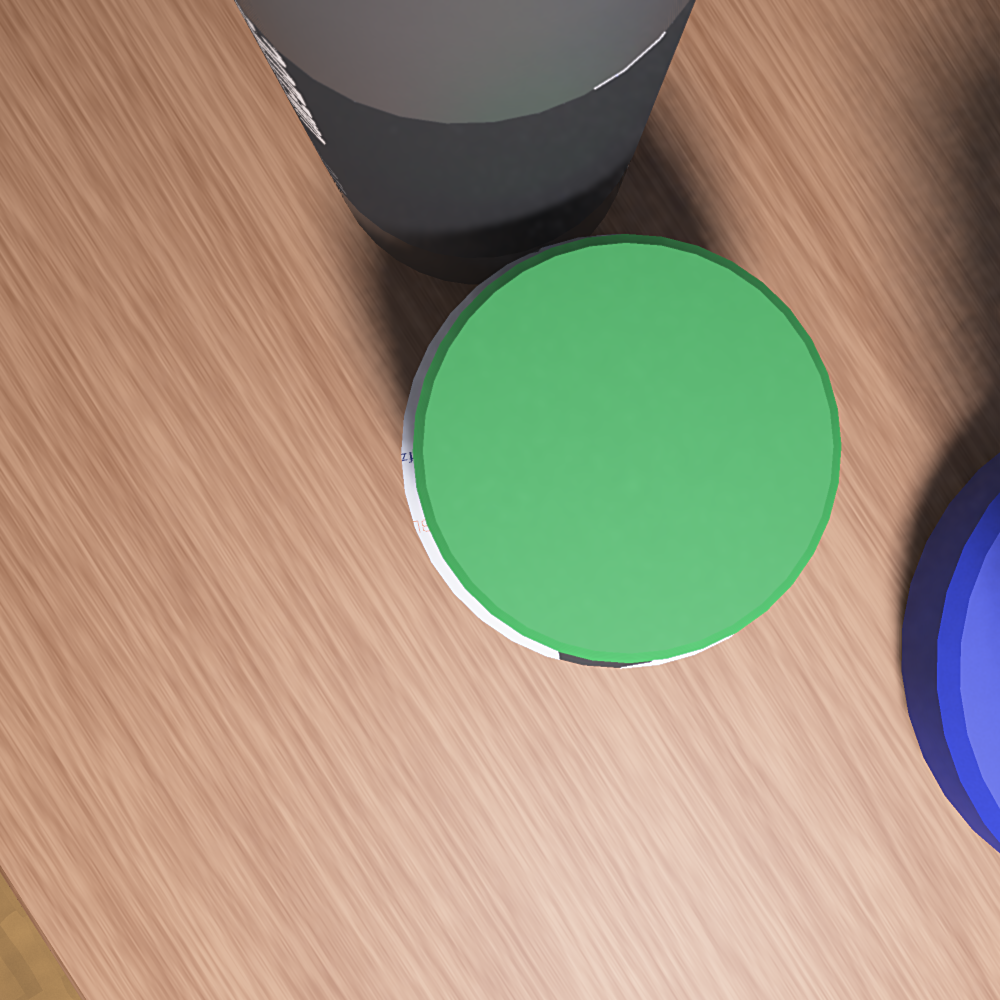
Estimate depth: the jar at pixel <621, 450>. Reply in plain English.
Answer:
About 9.5 inches.
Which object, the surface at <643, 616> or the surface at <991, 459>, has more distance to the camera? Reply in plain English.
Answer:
Looks like the surface at <991, 459>.
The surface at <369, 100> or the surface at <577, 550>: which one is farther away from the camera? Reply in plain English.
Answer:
The surface at <577, 550>, it's more distant.
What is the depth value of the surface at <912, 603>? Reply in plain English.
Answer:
That's 13.0 inches.
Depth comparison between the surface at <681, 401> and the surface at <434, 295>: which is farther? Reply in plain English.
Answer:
It's the surface at <434, 295>.
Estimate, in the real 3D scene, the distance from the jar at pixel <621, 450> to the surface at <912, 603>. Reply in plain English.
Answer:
They're about 4.9 inches apart.
